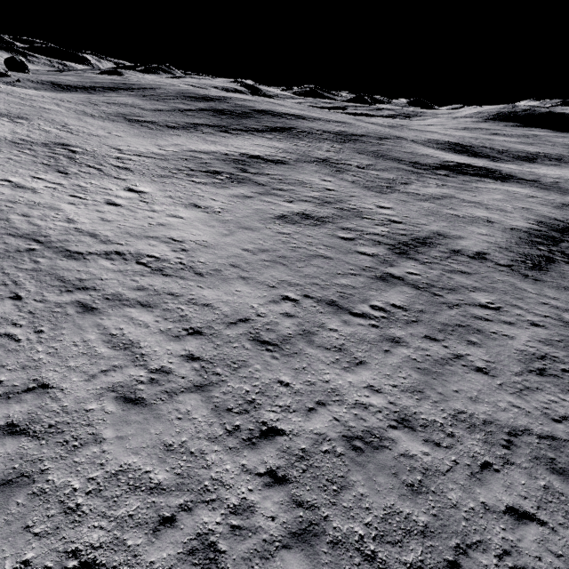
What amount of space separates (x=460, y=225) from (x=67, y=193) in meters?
27.9

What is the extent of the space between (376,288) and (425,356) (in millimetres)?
4290

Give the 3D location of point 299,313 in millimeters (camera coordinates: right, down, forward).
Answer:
(598, 1178, 11602)

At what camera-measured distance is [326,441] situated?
7406mm

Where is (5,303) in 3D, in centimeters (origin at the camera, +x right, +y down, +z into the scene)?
(-880, 60, 898)

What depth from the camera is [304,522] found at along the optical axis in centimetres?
596

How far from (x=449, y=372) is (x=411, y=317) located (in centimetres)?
293

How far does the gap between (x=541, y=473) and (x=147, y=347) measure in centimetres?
1169

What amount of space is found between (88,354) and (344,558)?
26.2 feet

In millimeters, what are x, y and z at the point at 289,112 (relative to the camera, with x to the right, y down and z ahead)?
(1156, -40665, 67250)

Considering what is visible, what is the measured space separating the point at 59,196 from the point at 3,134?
17.1m

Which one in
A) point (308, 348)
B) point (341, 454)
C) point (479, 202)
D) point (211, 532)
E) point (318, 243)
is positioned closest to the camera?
point (211, 532)

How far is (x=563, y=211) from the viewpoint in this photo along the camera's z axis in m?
29.6

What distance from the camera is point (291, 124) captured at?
56281 millimetres

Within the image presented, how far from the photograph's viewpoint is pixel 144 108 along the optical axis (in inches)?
2127

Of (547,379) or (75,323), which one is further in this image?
(547,379)

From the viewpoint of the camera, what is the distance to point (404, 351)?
10734 mm

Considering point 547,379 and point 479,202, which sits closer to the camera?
point 547,379

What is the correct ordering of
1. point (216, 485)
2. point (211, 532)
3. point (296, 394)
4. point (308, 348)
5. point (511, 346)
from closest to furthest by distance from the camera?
point (211, 532) < point (216, 485) < point (296, 394) < point (308, 348) < point (511, 346)

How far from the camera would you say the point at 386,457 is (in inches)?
289

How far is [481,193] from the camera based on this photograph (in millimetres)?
31359

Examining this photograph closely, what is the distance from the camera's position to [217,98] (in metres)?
72.0

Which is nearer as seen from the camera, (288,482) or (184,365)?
(288,482)
